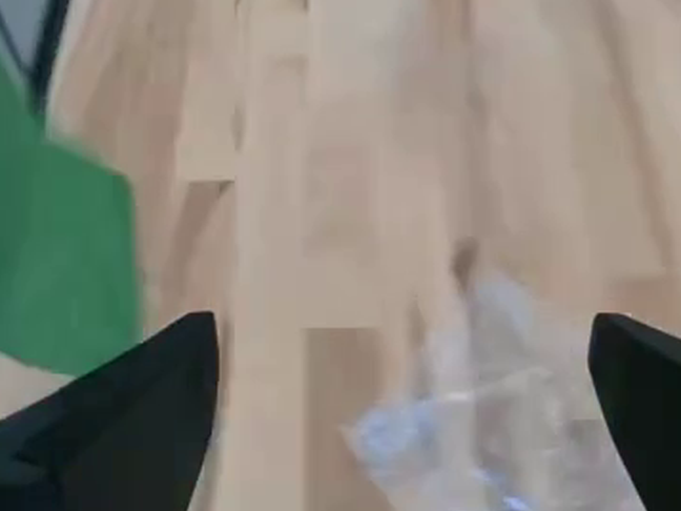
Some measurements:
**Find the distance between the point at [332, 252] and the camera. I need it in centimeters. Leave out the unit.**
38.6

**What's the camera depth reading for the point at [376, 39] in centimeters? Leave out the unit.**
46.0

**Estimate the true distance between the point at [622, 258] and the point at [332, 252]. I need it in centimeters. Leave out the unit.**
18.1

**the depth at the point at [451, 265] in centimeters? Leave out the unit.**
38.2

**Does the camera see the point at [662, 355] from a shorter distance than the point at [622, 258]? True or false?**
True

**Compute the depth of the point at [439, 447] in camera coordinates. I need it in centimeters. Leave out the unit.**
33.6

